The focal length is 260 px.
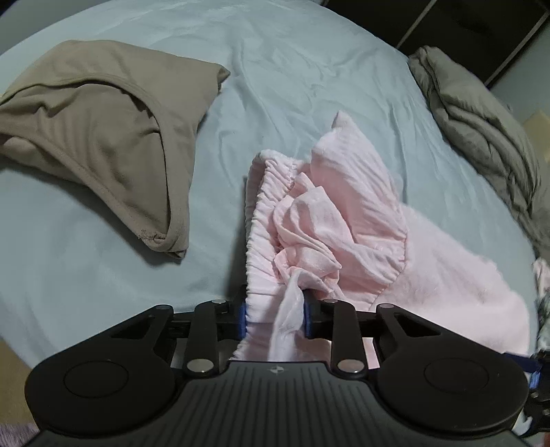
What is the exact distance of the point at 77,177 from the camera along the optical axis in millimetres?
125

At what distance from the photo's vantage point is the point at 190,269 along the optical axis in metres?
0.15

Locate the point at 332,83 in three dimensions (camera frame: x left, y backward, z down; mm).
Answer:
(-91, -361, -239)

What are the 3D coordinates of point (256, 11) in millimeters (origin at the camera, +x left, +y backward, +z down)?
(50, -472, -556)

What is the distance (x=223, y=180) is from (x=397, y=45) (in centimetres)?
244.2

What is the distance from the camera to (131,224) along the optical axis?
0.13 metres

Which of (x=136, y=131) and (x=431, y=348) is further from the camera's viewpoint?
(x=136, y=131)

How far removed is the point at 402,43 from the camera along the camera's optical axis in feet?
5.30

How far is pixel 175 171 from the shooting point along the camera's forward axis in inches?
5.73

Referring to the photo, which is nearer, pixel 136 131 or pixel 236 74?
pixel 136 131

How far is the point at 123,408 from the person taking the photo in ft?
0.13

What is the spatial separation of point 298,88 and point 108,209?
0.28 m

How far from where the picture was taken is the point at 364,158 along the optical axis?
6.04 inches

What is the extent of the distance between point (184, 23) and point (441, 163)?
0.54 meters

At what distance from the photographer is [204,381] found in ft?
0.18

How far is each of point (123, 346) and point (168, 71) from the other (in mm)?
210

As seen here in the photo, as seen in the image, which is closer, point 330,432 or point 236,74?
point 330,432

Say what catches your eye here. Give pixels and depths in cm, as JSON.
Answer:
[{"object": "blue sheet", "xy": [309, 62], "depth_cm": 37.2}, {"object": "taupe folded garment", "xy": [102, 137], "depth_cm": 13.2}, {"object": "grey folded blanket", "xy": [482, 137], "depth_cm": 50.1}]
